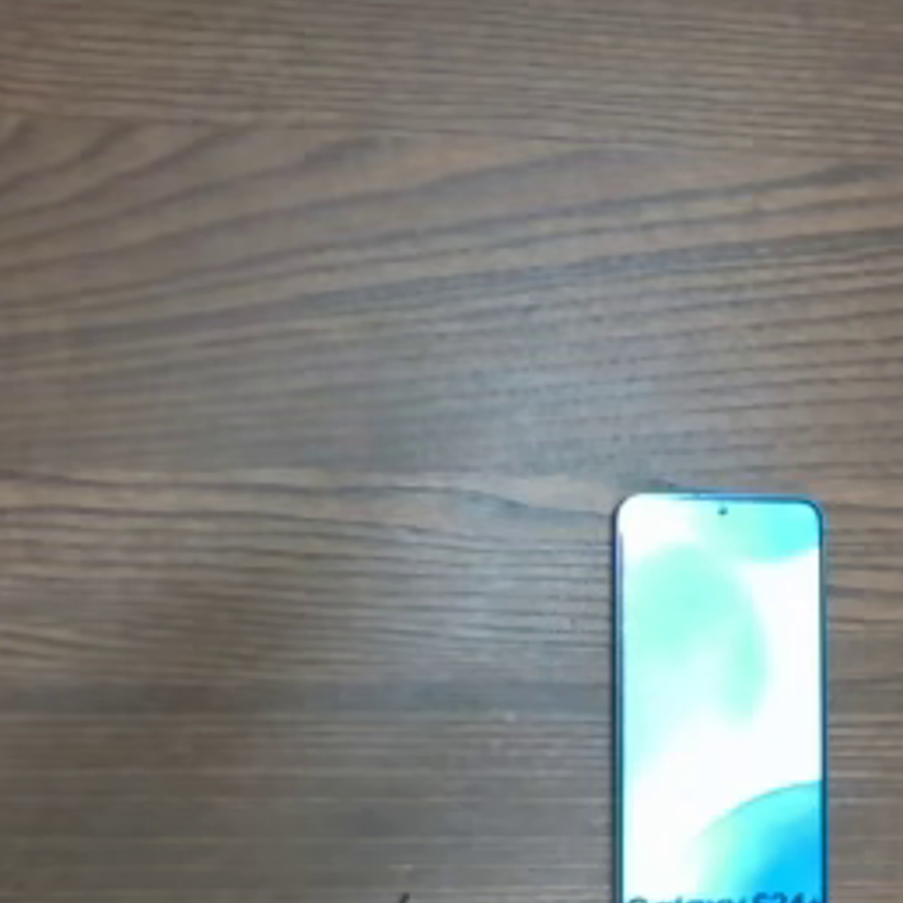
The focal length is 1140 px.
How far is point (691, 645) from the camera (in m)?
0.40
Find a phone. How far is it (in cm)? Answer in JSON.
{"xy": [719, 554], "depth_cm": 40.1}
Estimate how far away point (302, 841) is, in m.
0.39
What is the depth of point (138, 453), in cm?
38.3
